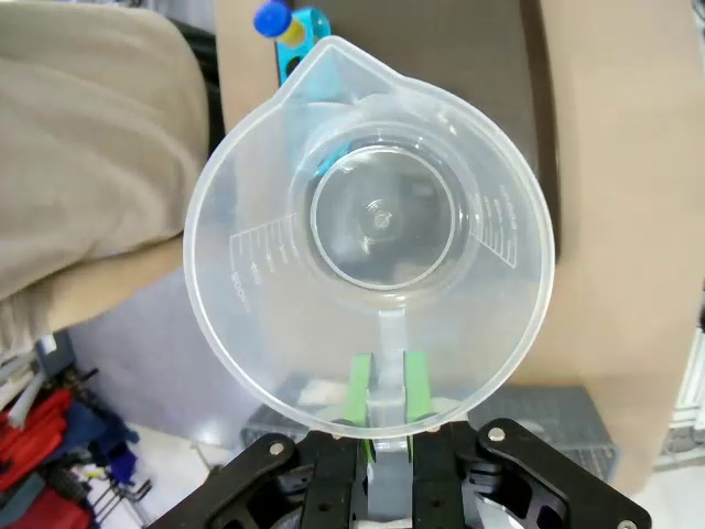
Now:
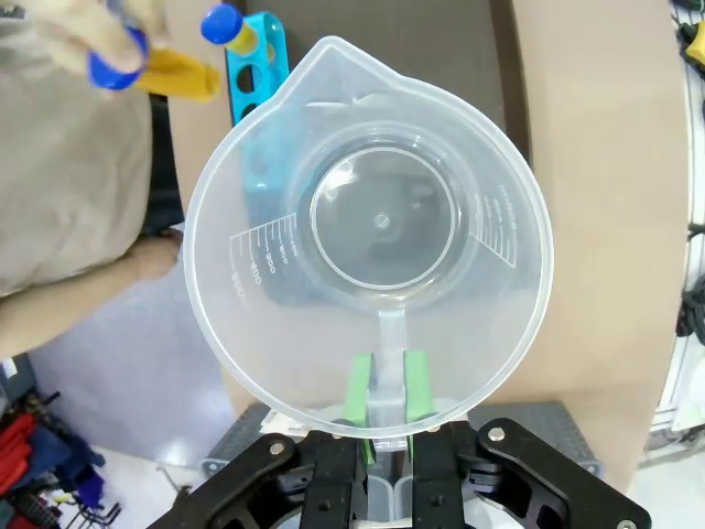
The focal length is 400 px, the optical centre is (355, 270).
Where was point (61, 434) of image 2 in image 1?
[96, 410]
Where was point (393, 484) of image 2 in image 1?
hidden
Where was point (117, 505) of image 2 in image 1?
[148, 482]
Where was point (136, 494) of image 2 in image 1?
[167, 471]
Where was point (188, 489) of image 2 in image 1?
[218, 471]
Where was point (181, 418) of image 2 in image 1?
[217, 397]
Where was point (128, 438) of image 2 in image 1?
[164, 415]
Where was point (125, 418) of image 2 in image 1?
[162, 396]
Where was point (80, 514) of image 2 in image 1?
[111, 489]
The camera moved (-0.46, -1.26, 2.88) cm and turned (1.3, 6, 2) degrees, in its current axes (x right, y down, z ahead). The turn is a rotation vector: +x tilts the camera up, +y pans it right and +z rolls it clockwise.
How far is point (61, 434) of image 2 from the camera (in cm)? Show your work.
Same point in image 1: (96, 410)
Lens distortion: too large to triangulate
Depth ≈ 198.8 cm
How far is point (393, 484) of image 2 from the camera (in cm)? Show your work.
Same point in image 1: hidden, so can't triangulate
Depth ≈ 35.8 cm
